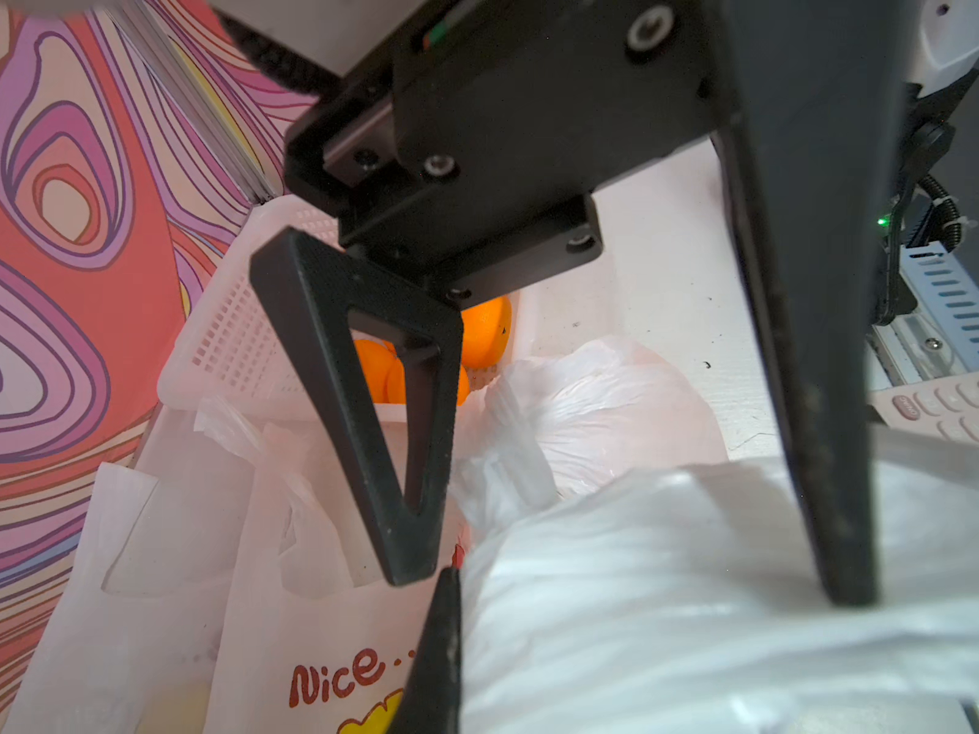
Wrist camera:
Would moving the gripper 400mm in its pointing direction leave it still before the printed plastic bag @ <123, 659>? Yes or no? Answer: No
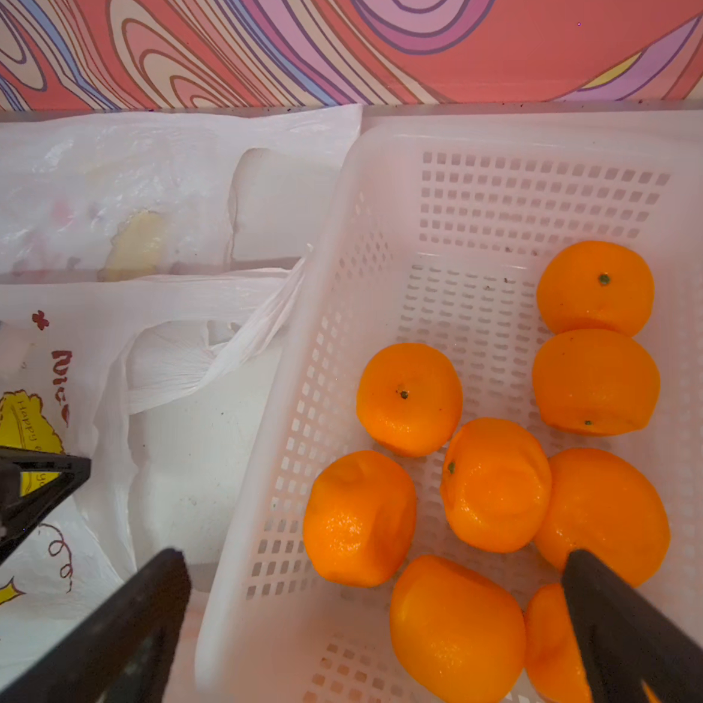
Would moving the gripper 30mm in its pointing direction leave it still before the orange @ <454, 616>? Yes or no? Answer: Yes
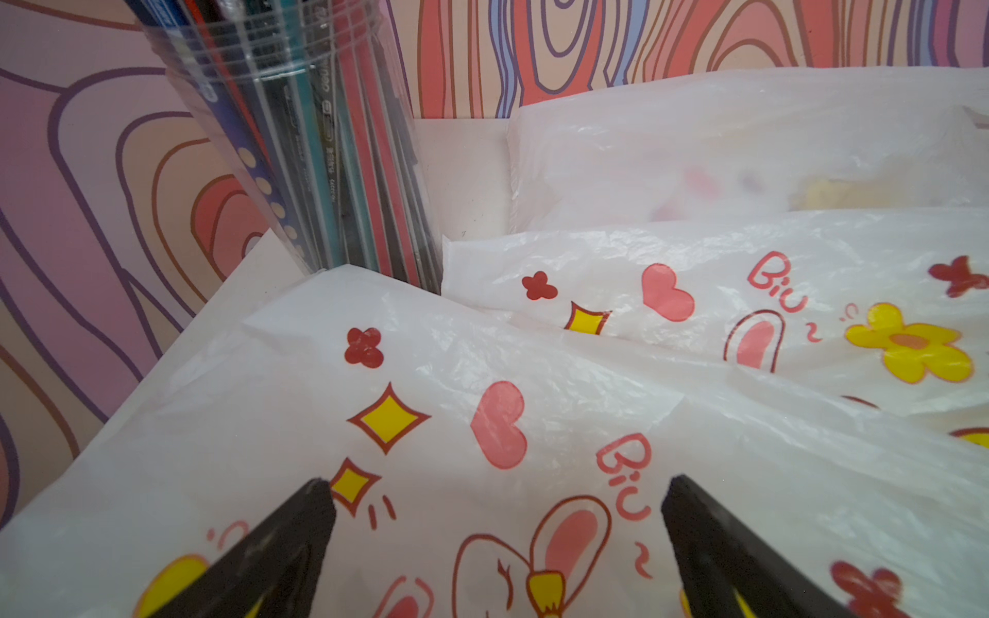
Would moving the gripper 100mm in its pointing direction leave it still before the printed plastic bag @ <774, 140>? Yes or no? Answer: Yes
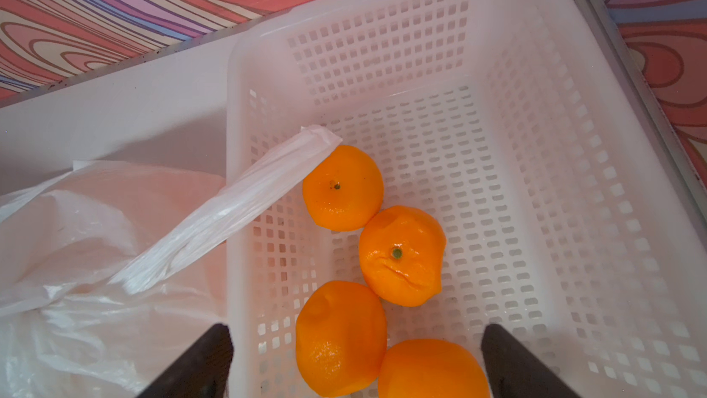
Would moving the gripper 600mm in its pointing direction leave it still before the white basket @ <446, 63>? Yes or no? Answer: No
